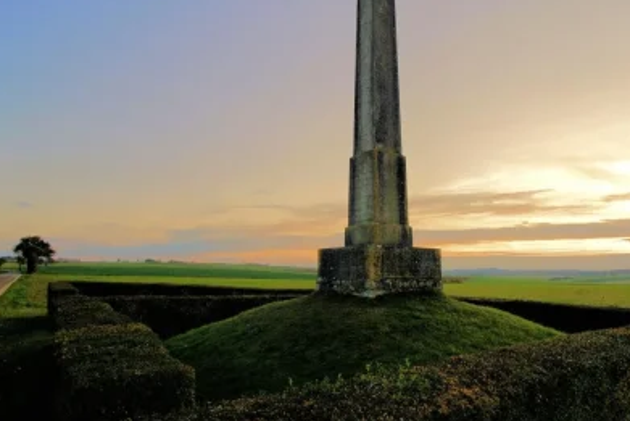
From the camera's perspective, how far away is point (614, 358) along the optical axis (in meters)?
6.98

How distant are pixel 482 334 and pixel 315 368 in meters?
3.67

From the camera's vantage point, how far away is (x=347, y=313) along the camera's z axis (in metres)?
11.3

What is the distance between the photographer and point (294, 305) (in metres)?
12.9

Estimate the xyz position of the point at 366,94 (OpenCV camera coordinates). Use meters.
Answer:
(1.28, -2.83, 12.91)

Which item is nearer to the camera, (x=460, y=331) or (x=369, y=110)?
(x=460, y=331)

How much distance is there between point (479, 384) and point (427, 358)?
3.94 m

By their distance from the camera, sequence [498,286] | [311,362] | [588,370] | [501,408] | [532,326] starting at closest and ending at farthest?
[501,408] → [588,370] → [311,362] → [532,326] → [498,286]

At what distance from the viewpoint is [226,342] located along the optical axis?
11.9 meters

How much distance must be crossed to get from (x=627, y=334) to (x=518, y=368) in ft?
12.6

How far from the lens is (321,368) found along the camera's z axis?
9372 mm

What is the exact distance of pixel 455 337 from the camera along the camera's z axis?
10443 mm

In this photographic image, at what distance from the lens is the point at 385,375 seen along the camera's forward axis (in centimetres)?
611

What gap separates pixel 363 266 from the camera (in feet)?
40.5

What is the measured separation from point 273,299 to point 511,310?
8.59m

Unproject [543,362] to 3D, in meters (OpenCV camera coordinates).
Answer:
(2.90, 1.91, 6.55)

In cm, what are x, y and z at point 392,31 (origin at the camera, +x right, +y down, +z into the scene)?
(195, -448, 1316)

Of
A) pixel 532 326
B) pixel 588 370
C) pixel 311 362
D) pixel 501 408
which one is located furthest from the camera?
pixel 532 326

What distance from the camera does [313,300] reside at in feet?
41.8

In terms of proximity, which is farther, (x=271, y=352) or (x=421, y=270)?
(x=421, y=270)

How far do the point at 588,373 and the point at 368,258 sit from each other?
20.6ft

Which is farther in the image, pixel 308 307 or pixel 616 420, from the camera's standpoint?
pixel 308 307

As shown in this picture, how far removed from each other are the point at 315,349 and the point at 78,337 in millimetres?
3956
